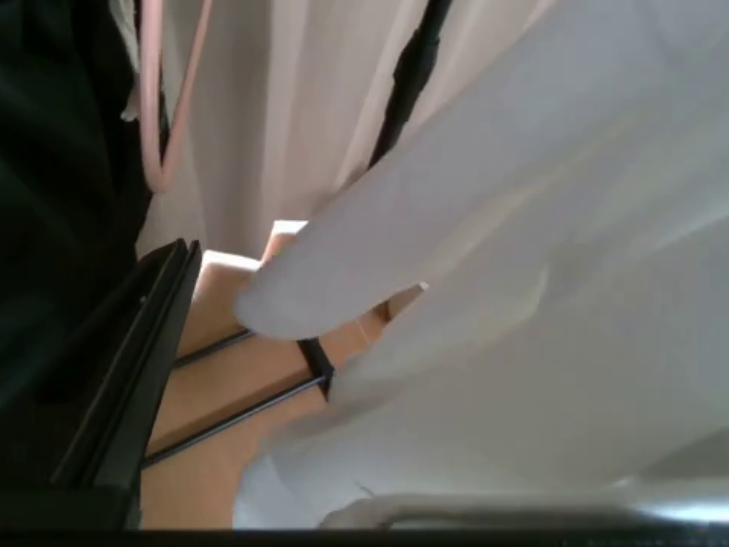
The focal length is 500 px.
Out of point <219, 438> and point <400, 107>, closest to the camera is point <400, 107>.
Between point <217, 414> and point <11, 351>, the one closer to the camera is point <11, 351>.
The scene depth at point <113, 56> is 11.3 in.
Checking point <195, 392> against point <72, 151>, the one with less depth is point <72, 151>.
The distance from point <113, 56> to point <219, 438> is 34.8 in.
